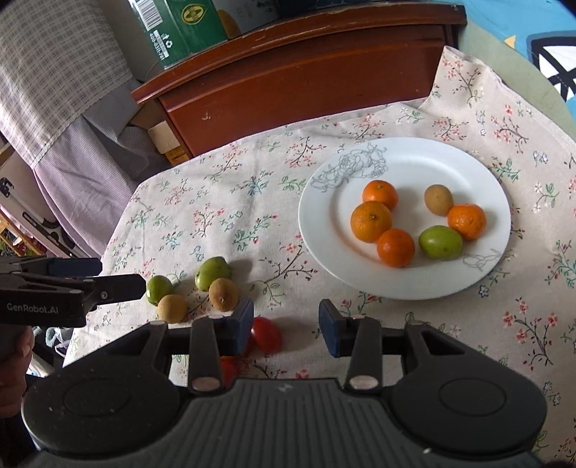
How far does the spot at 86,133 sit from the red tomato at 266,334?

Approx. 58.2 cm

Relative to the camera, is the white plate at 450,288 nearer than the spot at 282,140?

Yes

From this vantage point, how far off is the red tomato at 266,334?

Approx. 19.0 cm

